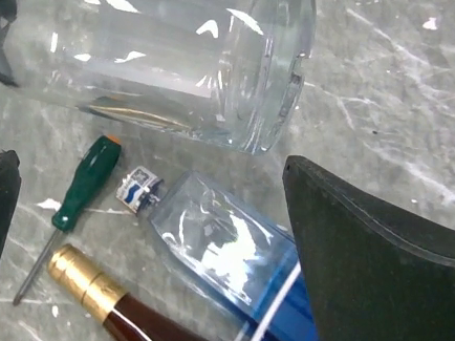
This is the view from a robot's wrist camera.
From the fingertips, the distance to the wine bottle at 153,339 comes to 21.6 centimeters.
